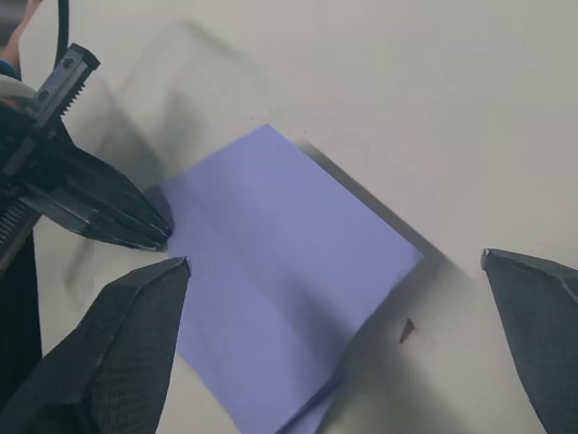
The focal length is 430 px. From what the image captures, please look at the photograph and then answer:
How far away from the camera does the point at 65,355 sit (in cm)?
6.1

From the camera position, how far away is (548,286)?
2.94 inches

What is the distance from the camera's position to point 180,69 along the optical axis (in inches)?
9.29

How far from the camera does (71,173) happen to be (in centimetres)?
18.9

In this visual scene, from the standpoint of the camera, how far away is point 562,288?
2.79 inches

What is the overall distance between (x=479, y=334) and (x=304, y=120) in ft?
0.317

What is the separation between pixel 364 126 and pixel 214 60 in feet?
0.373

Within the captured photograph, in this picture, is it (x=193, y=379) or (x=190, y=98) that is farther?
(x=190, y=98)

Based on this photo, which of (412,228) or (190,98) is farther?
(190,98)

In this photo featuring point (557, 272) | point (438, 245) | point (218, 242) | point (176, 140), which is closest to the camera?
point (557, 272)

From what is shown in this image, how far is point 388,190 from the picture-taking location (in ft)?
0.412

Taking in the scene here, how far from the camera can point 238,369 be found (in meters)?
0.127

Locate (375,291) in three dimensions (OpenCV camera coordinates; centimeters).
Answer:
(2.2, 1.9, 10.8)

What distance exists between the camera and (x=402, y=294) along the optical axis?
0.112 m

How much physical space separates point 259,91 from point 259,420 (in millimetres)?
130

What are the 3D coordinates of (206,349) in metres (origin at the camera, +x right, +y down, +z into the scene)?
(-0.027, 0.043, 0.138)

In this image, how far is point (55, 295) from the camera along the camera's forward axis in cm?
23.6

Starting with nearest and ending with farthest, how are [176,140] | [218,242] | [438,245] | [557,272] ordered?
[557,272] → [438,245] → [218,242] → [176,140]

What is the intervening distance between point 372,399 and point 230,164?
0.099 meters

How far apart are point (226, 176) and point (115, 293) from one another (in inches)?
3.77

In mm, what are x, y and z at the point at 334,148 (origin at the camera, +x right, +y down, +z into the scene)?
(16, -23, 145)

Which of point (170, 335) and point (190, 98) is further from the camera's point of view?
point (190, 98)

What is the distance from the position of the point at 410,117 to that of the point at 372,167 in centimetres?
1.9
